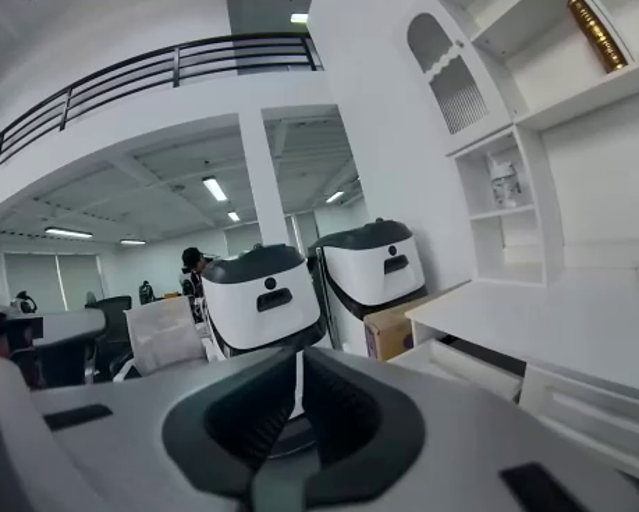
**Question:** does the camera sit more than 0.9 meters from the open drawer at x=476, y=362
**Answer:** no

